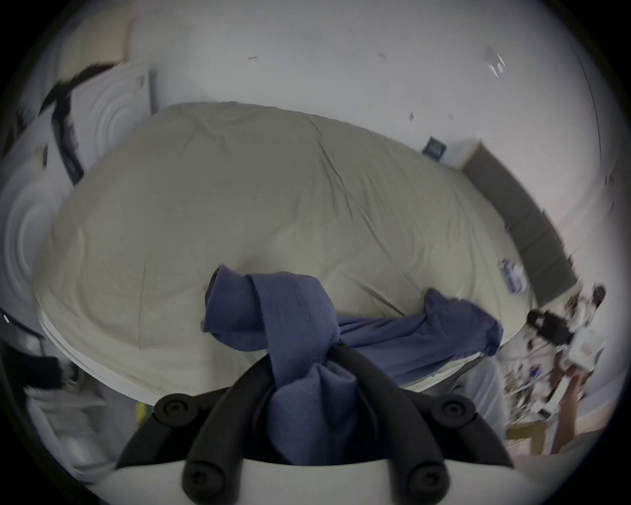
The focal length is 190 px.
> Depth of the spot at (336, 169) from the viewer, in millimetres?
488 millimetres
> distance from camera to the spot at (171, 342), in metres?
0.202 metres
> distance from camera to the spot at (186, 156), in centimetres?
41.1 centimetres
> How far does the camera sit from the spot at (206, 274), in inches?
10.6 inches
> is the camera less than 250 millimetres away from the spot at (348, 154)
no
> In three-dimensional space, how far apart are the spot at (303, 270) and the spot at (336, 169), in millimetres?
329 millimetres
